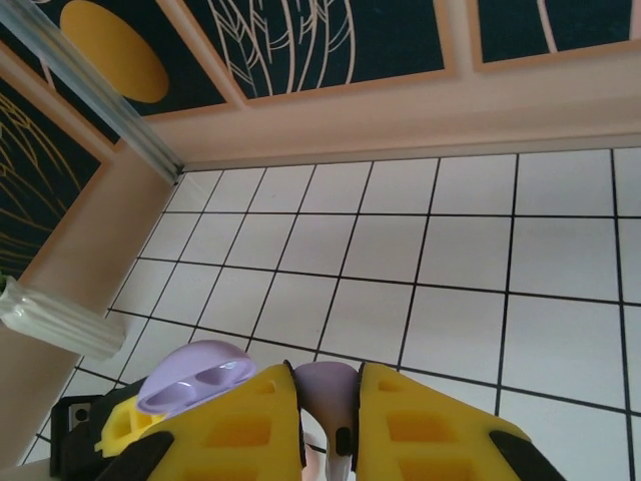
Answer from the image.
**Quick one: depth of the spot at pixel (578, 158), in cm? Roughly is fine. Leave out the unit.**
47

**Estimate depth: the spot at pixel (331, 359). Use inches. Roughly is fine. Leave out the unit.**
18

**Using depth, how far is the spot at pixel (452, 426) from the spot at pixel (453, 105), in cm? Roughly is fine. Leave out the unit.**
53

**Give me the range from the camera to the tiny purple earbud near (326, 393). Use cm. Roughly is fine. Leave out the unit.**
8

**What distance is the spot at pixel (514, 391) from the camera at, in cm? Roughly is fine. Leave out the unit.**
37

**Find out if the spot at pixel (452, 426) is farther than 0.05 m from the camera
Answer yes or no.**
Yes

